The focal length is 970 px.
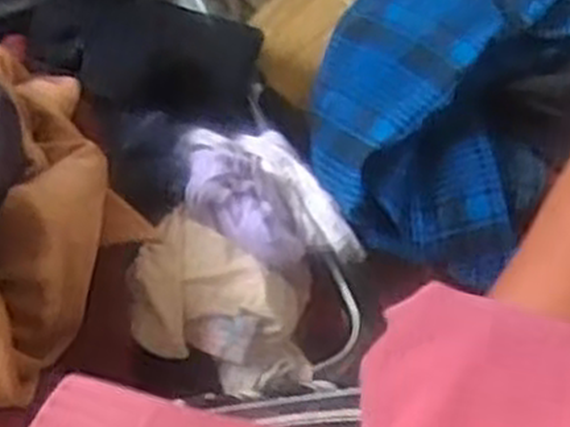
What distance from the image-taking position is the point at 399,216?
29.53 inches

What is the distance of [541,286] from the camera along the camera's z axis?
1.195ft

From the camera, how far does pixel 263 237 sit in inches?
29.30

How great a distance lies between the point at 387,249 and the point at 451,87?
0.139m

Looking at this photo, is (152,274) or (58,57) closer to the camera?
(152,274)

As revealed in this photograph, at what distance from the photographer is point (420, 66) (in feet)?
2.512

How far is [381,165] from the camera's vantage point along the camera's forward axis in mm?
742

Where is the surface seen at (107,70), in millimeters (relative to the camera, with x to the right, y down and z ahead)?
(-161, -129, 872)

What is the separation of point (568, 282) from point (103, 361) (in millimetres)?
430

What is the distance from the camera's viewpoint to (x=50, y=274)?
2.076ft

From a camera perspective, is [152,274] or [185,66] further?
[185,66]

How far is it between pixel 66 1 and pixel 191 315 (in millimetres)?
346

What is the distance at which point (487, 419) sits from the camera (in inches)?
12.12

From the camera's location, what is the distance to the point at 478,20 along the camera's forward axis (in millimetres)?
781

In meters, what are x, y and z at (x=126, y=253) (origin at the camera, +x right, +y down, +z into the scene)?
(-0.118, 0.030, 0.716)

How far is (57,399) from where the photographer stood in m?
0.431

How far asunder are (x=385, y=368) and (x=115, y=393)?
0.486 ft

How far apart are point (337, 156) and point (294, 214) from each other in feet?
0.199

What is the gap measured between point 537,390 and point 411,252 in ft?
1.565

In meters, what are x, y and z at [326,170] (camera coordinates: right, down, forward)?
(0.033, -0.034, 0.778)
